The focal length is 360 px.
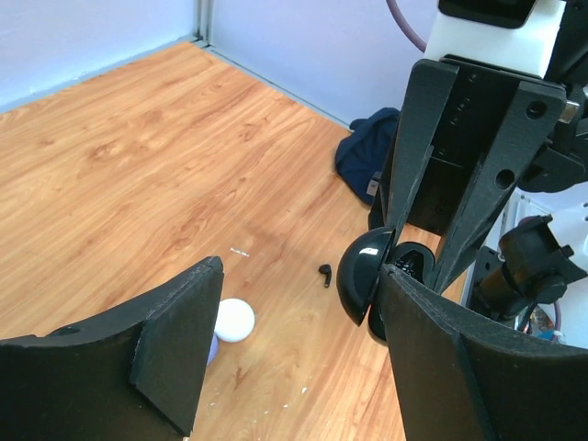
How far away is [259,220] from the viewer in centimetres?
51.7

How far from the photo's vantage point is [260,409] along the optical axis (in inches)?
14.25

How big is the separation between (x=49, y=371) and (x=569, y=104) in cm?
21.9

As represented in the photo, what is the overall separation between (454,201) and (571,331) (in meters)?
0.485

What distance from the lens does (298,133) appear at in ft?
2.199

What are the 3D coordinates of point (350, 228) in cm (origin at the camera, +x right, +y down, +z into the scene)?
(7.8, 0.7, 55.1)

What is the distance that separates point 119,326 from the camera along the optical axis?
79mm

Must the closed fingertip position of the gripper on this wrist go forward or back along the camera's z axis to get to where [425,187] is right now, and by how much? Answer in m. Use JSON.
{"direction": "forward", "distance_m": 0.067}

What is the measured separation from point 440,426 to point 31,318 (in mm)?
416

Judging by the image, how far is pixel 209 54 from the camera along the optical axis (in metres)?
0.767

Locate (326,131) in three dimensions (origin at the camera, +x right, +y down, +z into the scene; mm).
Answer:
(52, -178, 696)

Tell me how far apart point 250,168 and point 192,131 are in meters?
0.121

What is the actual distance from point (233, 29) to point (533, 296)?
0.787m

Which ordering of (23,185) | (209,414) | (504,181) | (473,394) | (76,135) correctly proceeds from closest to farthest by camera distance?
(473,394) → (504,181) → (209,414) → (23,185) → (76,135)

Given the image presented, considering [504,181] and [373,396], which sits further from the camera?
[373,396]

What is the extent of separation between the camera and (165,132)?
0.581 m

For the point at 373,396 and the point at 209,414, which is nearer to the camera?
the point at 209,414

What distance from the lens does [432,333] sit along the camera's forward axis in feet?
0.283

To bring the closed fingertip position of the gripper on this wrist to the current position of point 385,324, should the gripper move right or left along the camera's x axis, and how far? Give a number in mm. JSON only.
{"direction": "right", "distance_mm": 33}

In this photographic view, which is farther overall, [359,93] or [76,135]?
[359,93]

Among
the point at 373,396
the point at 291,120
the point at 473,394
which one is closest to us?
the point at 473,394

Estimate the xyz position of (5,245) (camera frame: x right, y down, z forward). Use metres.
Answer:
(-0.332, 0.025, 0.400)

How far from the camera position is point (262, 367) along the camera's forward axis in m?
0.388

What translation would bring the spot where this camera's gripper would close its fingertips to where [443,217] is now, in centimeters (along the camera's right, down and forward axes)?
(8.9, -2.2, 7.2)

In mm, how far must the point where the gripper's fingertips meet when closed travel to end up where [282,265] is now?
332

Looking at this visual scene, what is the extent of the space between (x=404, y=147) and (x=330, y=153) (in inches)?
18.98

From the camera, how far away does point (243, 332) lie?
0.390 m
